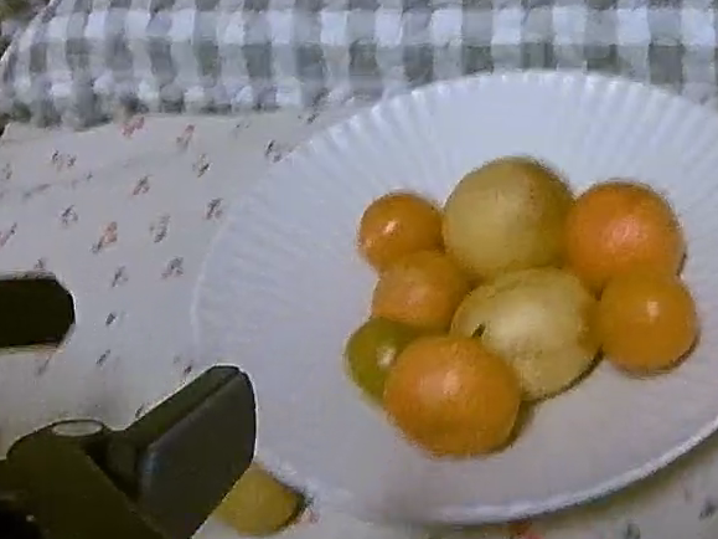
[request] The orange fruit seen at [450, 394] less wide than 6 cm?
[reply] Yep
[request] What's nearer the camera in this picture, the orange fruit seen at [450, 394] or the white plate?
[reply] Going with the orange fruit.
[request] Depth to the green fruit seen at [375, 343], please. In centimeters, please.
[reply] That's 29.1 cm.
